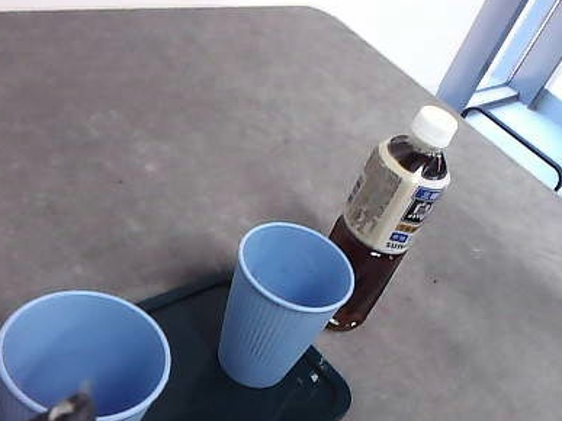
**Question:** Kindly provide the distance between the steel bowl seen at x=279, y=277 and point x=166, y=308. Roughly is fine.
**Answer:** can't see any steel bowl

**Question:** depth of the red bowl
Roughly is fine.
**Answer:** not visible

**Question:** Compute the depth of the dark bottle in camera coordinates. Roughly is fine.
**Answer:** 0.51 m

**Question:** depth from camera for point x=253, y=28
Roughly is fine.
**Answer:** 1.00 m

